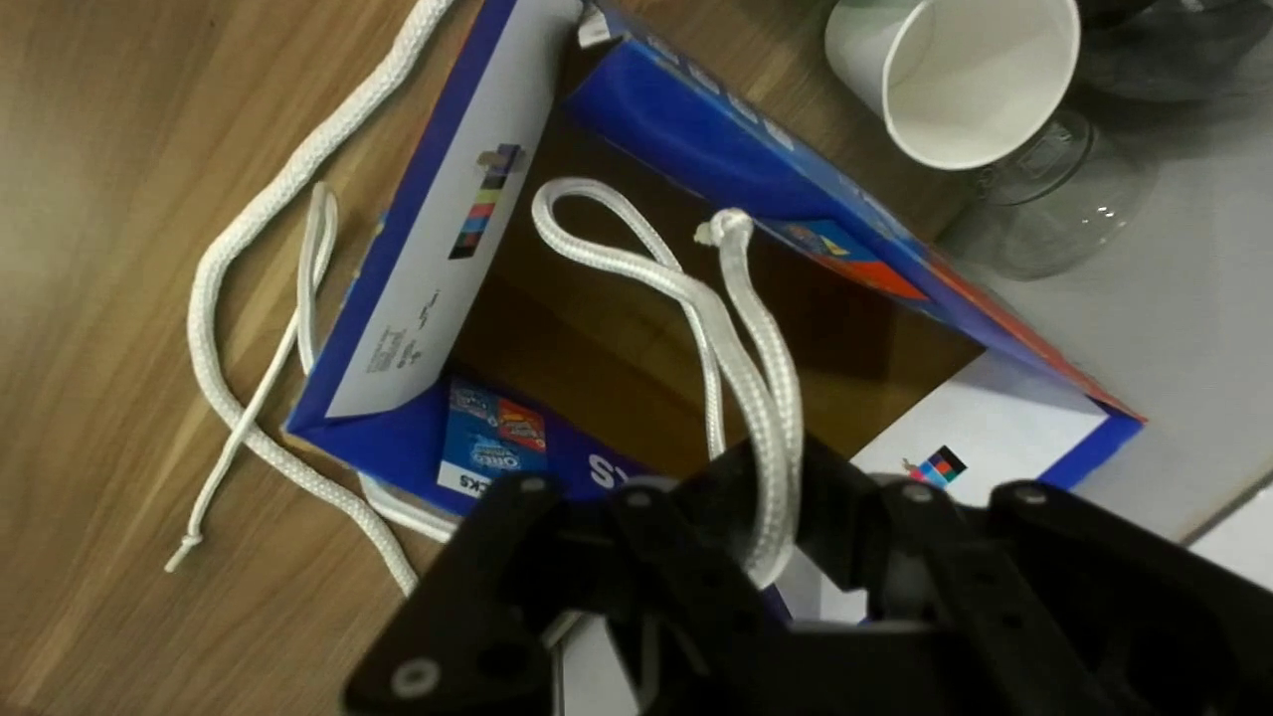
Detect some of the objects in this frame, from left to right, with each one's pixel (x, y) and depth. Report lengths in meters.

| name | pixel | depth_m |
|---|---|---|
| blue cardboard box | [383, 397] | 0.256 |
| white paper cup | [957, 85] | 0.392 |
| clear glass | [1060, 198] | 0.416 |
| clear glass | [1167, 51] | 0.365 |

